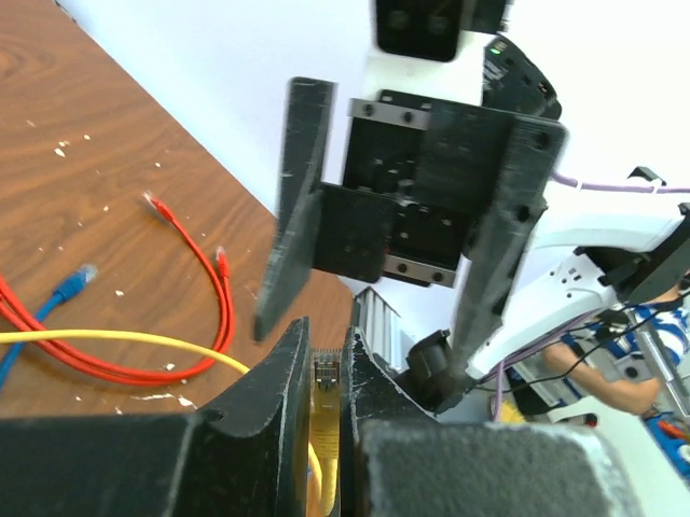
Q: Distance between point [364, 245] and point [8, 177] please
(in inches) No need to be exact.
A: 14 in
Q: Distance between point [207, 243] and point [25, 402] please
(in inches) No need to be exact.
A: 11 in
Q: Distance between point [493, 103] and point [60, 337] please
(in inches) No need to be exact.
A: 13 in
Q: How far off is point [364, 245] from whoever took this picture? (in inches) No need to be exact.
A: 9 in
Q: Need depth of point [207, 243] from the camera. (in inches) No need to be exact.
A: 21 in
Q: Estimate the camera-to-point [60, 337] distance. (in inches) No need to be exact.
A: 11 in
